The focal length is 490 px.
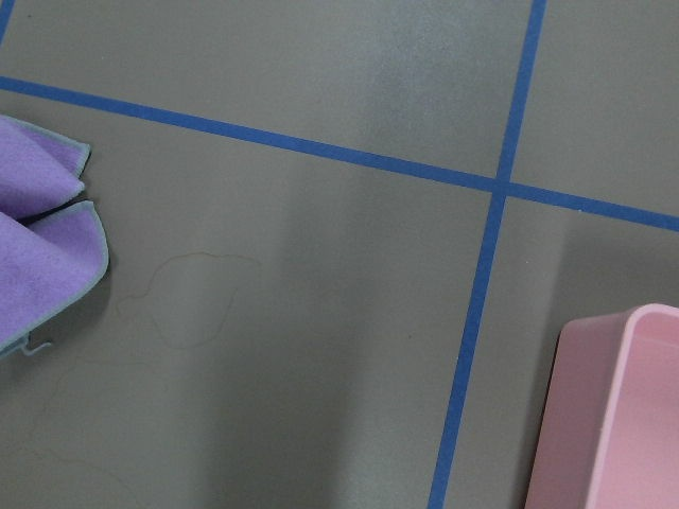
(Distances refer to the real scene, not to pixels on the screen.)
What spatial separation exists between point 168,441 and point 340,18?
13.03 inches

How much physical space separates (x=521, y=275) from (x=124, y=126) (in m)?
0.309

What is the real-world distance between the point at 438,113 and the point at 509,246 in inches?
4.26

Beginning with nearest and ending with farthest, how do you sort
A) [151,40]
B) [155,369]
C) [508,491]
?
1. [508,491]
2. [155,369]
3. [151,40]

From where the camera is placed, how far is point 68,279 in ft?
1.042

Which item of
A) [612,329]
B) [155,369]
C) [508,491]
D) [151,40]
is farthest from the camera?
[151,40]

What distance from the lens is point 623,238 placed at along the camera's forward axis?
1.117ft

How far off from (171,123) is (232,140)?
0.159 feet

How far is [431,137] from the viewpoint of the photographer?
1.163 ft

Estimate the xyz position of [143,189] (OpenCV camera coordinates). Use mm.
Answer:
(-145, -47, 361)

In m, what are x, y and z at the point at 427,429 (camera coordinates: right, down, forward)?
(0.058, 0.120, 0.333)

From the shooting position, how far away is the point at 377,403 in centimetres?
33.6

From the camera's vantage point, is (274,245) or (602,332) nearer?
(602,332)

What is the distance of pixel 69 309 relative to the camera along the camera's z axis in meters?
0.355

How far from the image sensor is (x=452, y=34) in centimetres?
36.2

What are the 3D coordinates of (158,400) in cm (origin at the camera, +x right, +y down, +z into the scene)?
(-12.8, 10.4, 34.4)

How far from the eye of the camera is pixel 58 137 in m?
0.363

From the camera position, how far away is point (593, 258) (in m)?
0.340

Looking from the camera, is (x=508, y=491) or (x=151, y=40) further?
(x=151, y=40)

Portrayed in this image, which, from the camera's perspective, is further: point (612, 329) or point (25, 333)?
point (25, 333)

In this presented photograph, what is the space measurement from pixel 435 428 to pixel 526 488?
0.231 feet

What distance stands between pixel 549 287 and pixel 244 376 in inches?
8.67

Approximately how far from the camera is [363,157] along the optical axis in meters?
0.356
